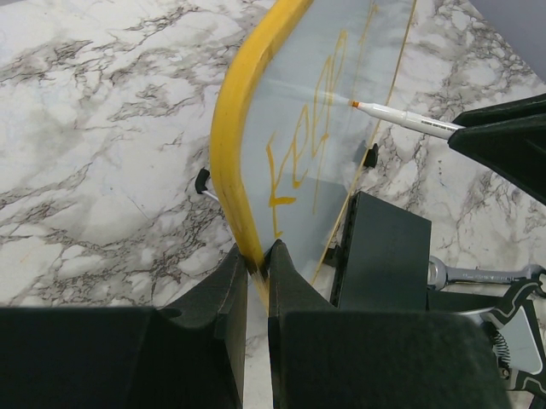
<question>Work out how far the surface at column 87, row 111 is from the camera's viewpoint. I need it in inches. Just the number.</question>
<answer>13.0</answer>
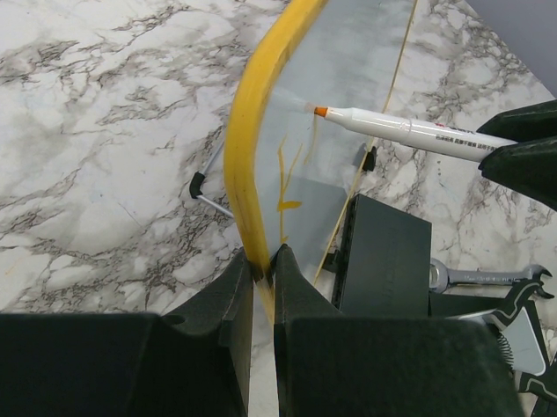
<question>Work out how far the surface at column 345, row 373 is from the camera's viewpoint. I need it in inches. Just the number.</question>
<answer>1.2</answer>
